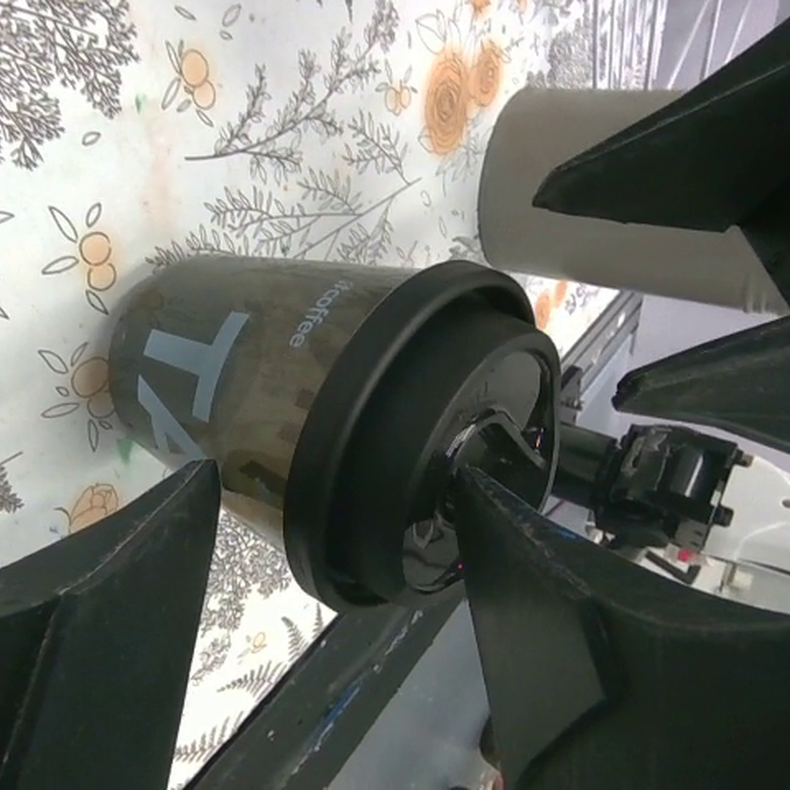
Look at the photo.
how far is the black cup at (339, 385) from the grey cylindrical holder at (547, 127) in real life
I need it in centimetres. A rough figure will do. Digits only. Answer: 27
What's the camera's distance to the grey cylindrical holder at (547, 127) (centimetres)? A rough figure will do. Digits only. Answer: 33
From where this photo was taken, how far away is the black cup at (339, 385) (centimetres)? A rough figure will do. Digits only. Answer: 13
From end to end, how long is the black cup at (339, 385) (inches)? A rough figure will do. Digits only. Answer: 5
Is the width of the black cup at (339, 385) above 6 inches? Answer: no
